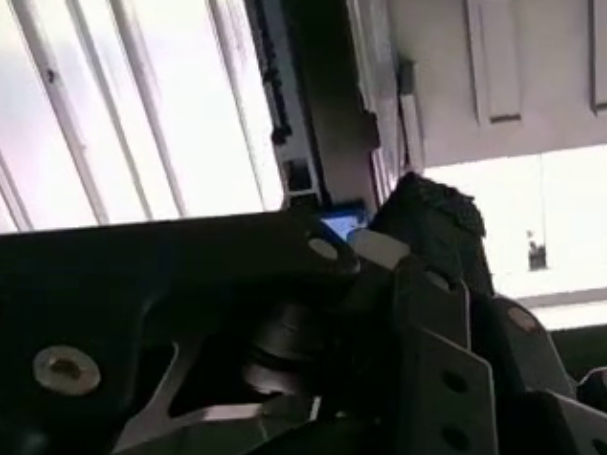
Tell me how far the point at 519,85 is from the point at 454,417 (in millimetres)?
245

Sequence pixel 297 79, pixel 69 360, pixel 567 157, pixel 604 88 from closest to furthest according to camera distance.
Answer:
pixel 69 360
pixel 297 79
pixel 604 88
pixel 567 157

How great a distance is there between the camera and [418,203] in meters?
0.152

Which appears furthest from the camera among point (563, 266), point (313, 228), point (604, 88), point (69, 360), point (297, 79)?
point (563, 266)

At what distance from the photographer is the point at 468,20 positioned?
28.8 cm

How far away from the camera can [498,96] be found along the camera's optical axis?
0.302 m

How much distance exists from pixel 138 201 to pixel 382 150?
0.210m

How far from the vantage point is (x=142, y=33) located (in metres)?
0.324

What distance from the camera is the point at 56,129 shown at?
350 millimetres

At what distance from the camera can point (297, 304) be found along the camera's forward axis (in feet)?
0.355

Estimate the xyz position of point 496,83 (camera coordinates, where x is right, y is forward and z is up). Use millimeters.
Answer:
(77, 299, 57)

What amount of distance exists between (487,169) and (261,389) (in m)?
0.246

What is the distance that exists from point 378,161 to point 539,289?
8.48 inches

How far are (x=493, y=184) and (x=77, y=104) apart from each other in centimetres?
18.5

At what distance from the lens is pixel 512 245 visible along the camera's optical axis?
0.351 meters

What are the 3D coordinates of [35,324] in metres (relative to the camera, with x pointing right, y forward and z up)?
(-0.026, 0.077, -0.010)

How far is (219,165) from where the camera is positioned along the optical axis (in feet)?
1.145

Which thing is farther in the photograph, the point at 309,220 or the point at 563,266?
the point at 563,266

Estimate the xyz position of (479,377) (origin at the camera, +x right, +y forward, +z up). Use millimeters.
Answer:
(23, 95, -19)

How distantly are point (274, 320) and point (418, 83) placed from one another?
0.725ft

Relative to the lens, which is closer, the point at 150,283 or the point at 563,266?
the point at 150,283

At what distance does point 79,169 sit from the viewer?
358mm
